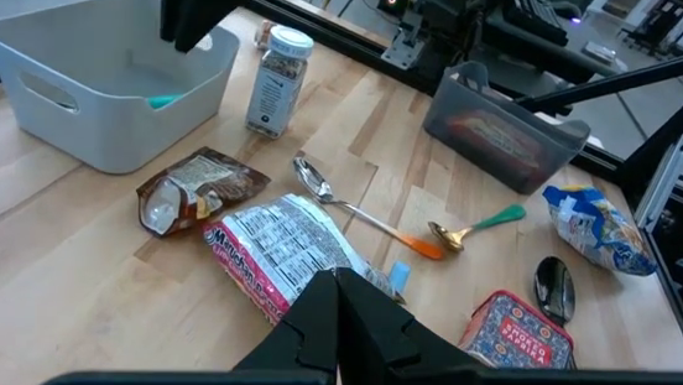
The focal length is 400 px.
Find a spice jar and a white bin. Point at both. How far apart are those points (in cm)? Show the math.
Spice jar: pixel (285, 64), depth ≈ 39.4 cm
White bin: pixel (84, 58), depth ≈ 43.1 cm
Gap in the image plane ≈ 21.9 cm
Depth gap = 43.1 − 39.4 = 3.7 cm
Straight-line distance = √(gap in the image plane² + depth gap²) = √(21.9² + 3.7²) = 22.2 cm
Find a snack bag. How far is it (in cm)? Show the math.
Location: (593, 225)
Edges: (552, 186), (641, 275)
Span in pixels = √((641 − 552)² + (275 − 186)²) = 126 px
Real span ≈ 13.1 cm
Distance = focal length × real span ÷ span in pixels = 400 × 13.1 ÷ 126 = 41.6 cm
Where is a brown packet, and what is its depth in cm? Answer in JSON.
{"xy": [208, 182], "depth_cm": 34.9}
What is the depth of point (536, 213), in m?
0.504
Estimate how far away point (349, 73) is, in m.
0.641
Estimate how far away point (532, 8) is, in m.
1.039
